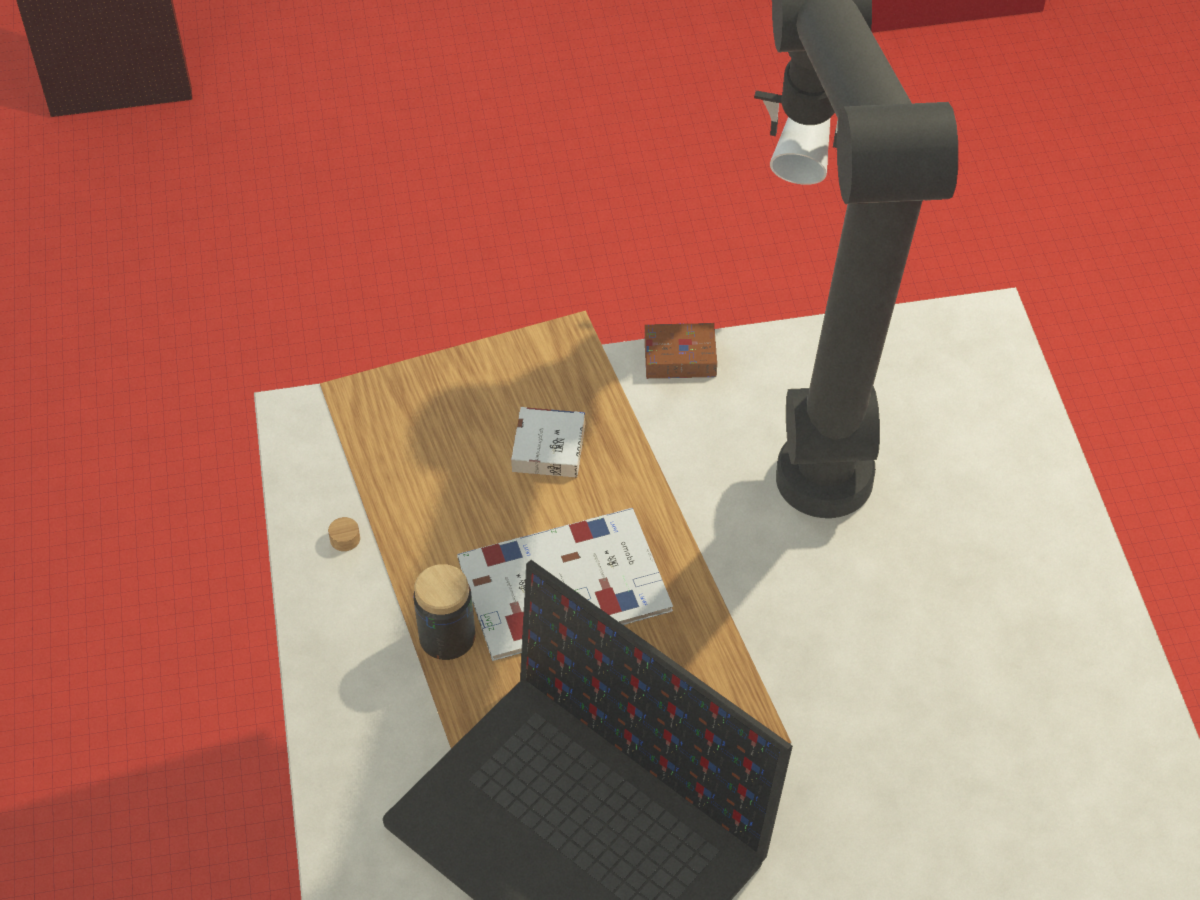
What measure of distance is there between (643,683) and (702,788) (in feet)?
0.456

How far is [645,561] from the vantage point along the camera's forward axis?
2404 millimetres

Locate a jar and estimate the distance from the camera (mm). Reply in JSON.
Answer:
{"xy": [444, 612], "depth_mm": 2254}

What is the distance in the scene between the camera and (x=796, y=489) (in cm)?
244.0

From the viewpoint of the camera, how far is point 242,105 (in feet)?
13.139

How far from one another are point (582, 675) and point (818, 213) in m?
1.809

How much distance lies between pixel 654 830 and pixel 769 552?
401 mm

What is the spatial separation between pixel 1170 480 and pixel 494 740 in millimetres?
1620

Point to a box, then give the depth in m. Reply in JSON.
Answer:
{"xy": [548, 442], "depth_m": 2.494}

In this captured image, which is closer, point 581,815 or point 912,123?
point 912,123

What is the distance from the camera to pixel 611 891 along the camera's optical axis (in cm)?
214.4

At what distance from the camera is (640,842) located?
7.146ft

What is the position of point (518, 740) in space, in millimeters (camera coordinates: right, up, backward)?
(-91, -323, -2255)

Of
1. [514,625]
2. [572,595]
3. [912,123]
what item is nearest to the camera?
[912,123]

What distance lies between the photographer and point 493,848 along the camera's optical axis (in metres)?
2.176

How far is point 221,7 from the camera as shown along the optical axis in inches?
164.75

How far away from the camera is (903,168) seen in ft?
6.121

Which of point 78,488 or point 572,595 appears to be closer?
point 572,595

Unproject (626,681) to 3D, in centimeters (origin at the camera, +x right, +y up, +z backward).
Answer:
(2.8, -24.5, -214.4)
